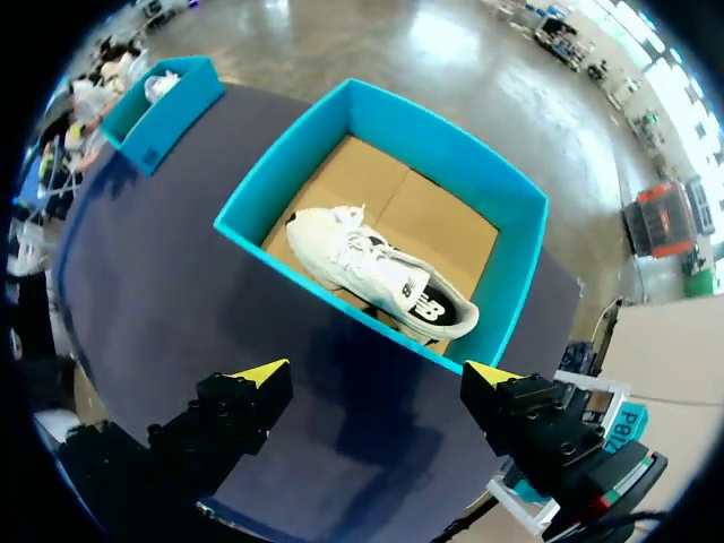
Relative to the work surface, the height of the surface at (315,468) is 0.000 m.
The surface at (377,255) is 0.101 m above the work surface.
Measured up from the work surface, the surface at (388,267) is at 0.104 m.
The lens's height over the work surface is 0.376 m.
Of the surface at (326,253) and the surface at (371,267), the surface at (326,253) is lower.
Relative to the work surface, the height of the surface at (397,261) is 0.098 m.
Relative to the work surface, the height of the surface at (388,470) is 0.000 m.
